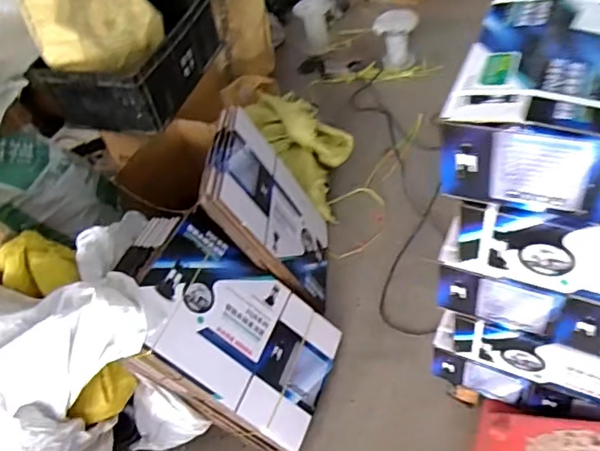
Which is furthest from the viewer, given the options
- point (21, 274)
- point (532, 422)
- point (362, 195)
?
point (362, 195)

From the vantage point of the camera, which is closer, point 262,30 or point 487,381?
point 487,381

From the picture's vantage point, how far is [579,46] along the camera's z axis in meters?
0.807

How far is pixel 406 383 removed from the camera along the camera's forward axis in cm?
148.6

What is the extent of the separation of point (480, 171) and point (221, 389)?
2.856 feet

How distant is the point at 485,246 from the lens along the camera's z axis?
36.99 inches

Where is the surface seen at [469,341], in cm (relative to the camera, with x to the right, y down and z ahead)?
(38.7, 26.5, 118.4)

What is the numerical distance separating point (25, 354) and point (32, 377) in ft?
0.164

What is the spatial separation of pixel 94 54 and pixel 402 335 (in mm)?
1381

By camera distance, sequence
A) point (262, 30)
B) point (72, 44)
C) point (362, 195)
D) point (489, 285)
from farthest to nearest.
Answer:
point (262, 30)
point (362, 195)
point (72, 44)
point (489, 285)

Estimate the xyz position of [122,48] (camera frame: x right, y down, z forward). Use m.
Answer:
(-0.627, -0.624, 1.831)

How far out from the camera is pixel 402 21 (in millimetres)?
2339

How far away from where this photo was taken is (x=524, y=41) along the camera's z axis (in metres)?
0.840

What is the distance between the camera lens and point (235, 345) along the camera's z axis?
4.569 feet

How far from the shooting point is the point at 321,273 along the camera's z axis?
5.927ft

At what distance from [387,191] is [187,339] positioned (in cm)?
99.0

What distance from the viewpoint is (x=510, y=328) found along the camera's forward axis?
1.066 metres

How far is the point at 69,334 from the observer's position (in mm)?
1051

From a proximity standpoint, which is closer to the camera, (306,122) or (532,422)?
(532,422)

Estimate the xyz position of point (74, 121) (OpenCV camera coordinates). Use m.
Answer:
(-0.854, -0.394, 1.962)

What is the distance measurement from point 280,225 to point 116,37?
2.968 feet

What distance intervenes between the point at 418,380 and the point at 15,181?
1357 mm

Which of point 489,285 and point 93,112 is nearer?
point 489,285
